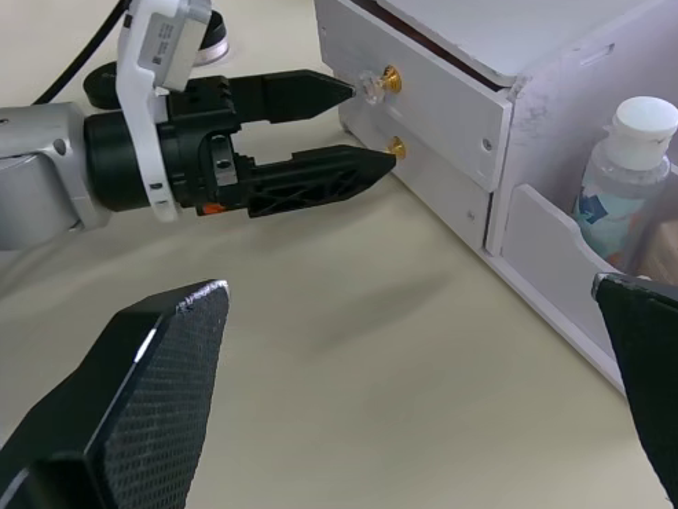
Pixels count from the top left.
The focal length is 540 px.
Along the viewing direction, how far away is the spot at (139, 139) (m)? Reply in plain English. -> The spot at (139, 139) appears at a camera distance of 0.239 m.
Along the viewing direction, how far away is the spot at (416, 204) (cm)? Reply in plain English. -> In this image, the depth of the spot at (416, 204) is roughly 33.1 cm.
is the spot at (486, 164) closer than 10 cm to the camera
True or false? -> False
